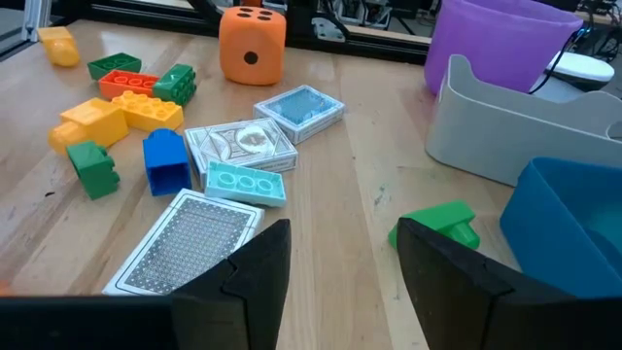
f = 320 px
- fingertips → the die at (x=251, y=35): 0.339 metres.
- the green brick at (x=173, y=87) lateral side vs the fingertips: Left.
- Up or down in image to aim the gripper at the green brick at (x=173, y=87): Up.
- the green brick at (x=173, y=87) forward distance from tips along the tool axis: 0.247 metres.
